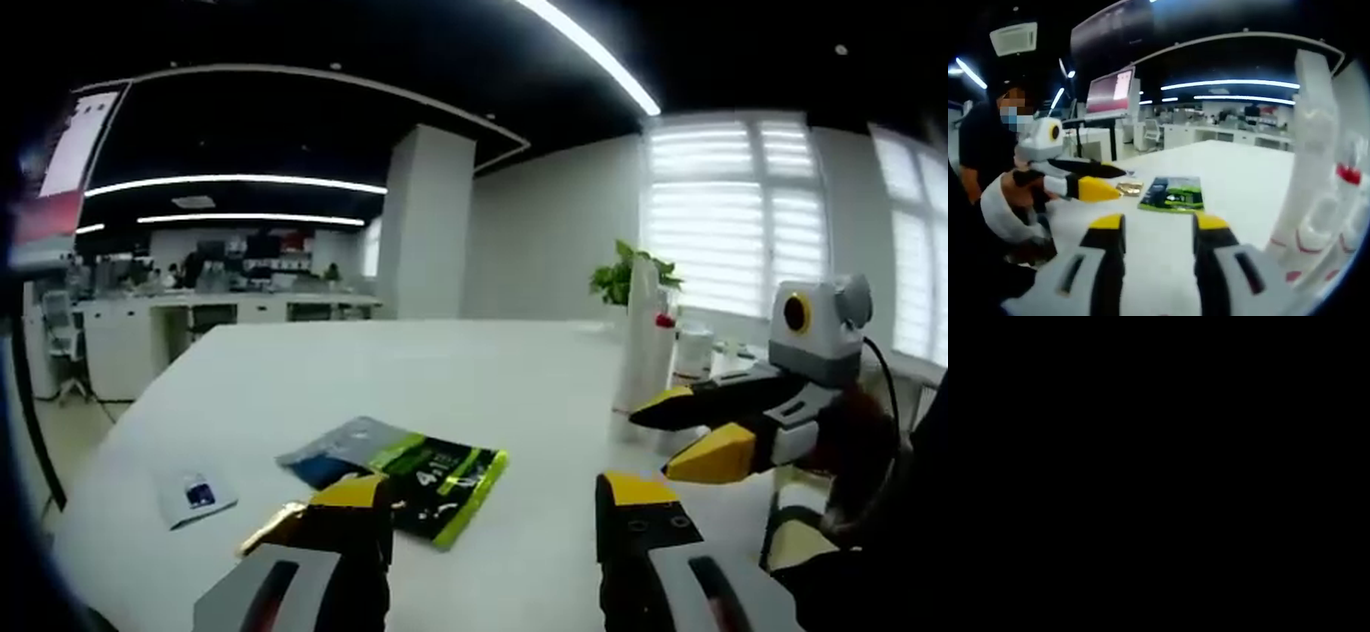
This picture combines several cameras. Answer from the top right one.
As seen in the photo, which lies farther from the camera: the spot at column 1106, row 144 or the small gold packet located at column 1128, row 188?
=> the spot at column 1106, row 144
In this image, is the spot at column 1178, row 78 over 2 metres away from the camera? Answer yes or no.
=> yes
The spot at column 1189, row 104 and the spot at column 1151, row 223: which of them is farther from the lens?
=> the spot at column 1189, row 104
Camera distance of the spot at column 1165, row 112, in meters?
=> 4.86 metres
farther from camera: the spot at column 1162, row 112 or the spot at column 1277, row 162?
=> the spot at column 1162, row 112
